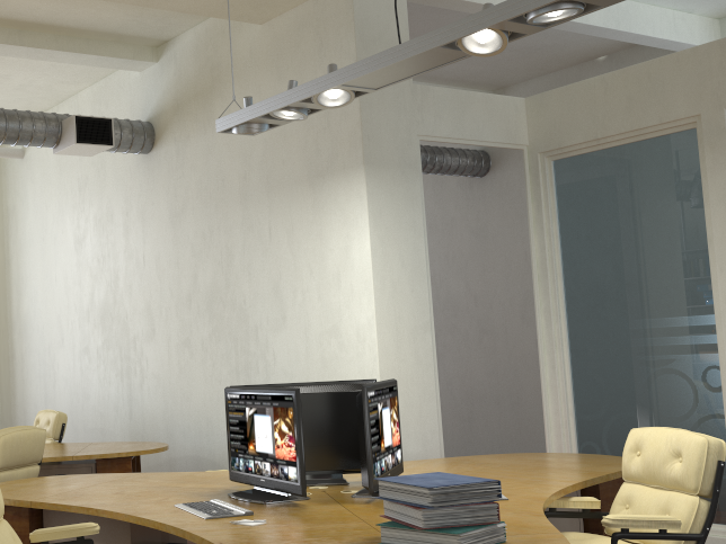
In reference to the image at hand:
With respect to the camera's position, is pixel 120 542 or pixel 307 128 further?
pixel 307 128

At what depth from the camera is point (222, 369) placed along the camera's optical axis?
8595mm

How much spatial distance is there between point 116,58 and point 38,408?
455 cm

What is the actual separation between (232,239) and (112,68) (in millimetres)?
2305

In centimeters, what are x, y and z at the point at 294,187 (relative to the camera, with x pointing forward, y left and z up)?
(789, 53, 66)

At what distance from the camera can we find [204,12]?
7750 mm

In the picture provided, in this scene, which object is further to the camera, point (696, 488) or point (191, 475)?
point (191, 475)

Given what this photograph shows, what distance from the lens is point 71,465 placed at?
25.7 ft

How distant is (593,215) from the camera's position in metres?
8.23

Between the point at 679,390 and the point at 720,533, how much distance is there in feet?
3.23

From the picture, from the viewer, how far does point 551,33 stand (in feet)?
34.3

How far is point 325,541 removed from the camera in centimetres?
386

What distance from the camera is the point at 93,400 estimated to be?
10.4 metres

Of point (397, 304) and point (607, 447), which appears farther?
point (607, 447)

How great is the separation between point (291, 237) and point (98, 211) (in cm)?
323

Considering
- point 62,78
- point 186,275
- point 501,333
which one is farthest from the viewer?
point 501,333

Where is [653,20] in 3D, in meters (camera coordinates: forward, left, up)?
(9.92, -2.54, 2.27)

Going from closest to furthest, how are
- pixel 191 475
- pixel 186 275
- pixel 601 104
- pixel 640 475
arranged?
1. pixel 640 475
2. pixel 191 475
3. pixel 601 104
4. pixel 186 275

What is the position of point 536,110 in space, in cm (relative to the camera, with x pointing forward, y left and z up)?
(851, -133, 128)

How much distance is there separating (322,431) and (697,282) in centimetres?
333

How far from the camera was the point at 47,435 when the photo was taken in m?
9.25

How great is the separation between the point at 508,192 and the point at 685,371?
5026 millimetres

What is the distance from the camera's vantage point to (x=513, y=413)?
12370 millimetres
